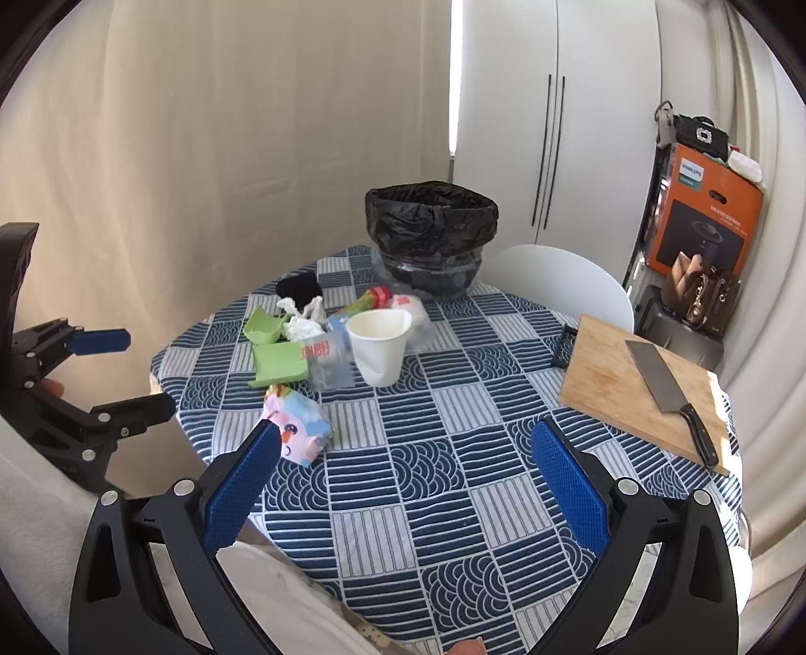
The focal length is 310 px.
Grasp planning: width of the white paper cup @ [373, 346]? The white paper cup @ [373, 346]: about 64 mm.
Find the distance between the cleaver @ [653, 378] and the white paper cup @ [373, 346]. Somewhere around 454 mm.
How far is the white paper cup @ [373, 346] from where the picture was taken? Close to 365 mm.
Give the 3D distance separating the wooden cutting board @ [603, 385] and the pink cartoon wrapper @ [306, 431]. 414 mm
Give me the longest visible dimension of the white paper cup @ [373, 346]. Approximately 101 mm.
